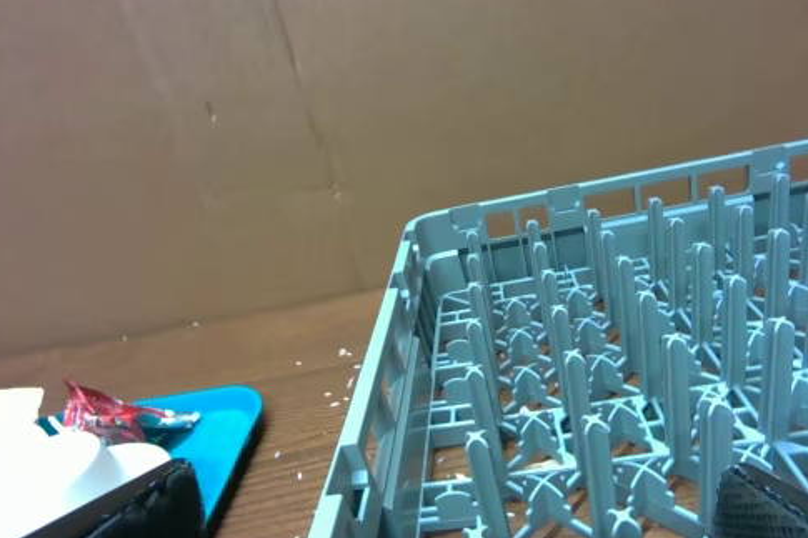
Laterally, the red shiny snack wrapper near 104,417 lies away from the gripper tips by 27.9 centimetres left.
Depth-wise, along the approach, the red shiny snack wrapper near 104,417 lies in front of the fingers by 26.9 centimetres.
